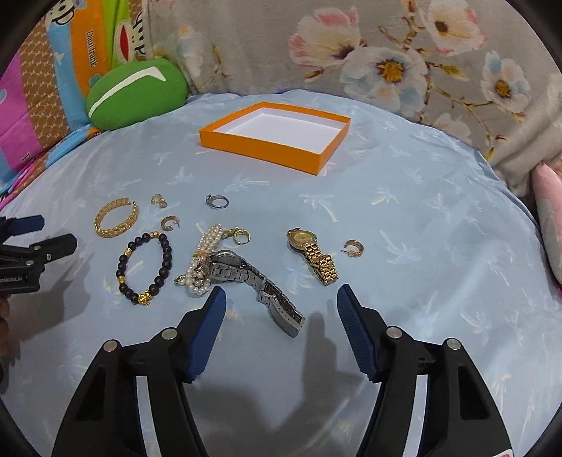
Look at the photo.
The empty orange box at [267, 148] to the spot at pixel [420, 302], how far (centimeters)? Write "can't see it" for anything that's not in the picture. around 25.4cm
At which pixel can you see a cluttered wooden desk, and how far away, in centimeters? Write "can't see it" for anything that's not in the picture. can't see it
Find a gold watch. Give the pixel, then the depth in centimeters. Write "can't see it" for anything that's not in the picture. [314, 255], 17.0cm
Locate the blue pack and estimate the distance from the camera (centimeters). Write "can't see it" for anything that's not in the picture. can't see it
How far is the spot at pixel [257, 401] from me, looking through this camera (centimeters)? around 9.7cm
